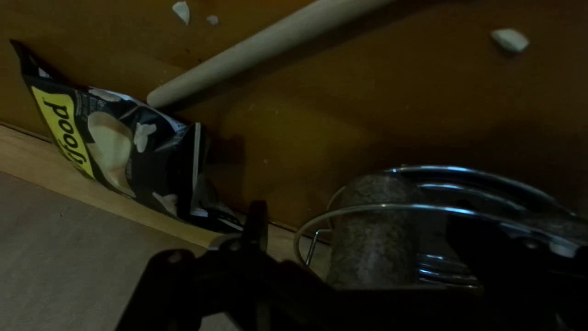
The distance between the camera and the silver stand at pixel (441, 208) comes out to 0.15 m.
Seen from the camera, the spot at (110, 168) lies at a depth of 0.21 m.
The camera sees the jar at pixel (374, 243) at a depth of 0.16 m.
